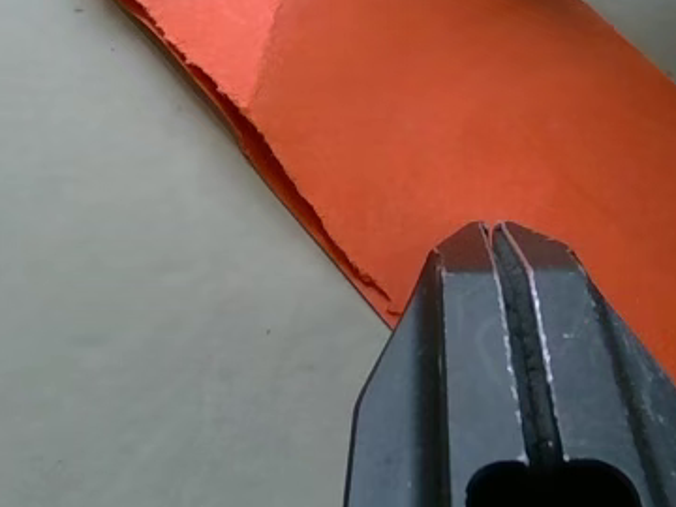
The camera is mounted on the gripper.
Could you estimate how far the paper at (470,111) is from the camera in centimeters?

approximately 12.1 centimetres

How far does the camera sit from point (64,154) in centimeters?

approximately 11.6 centimetres

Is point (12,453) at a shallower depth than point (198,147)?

yes

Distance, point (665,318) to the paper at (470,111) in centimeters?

approximately 4.6 centimetres

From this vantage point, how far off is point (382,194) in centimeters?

approximately 10.8 centimetres

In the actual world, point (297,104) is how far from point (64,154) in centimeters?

approximately 3.5 centimetres

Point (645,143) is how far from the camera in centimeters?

approximately 12.0 centimetres

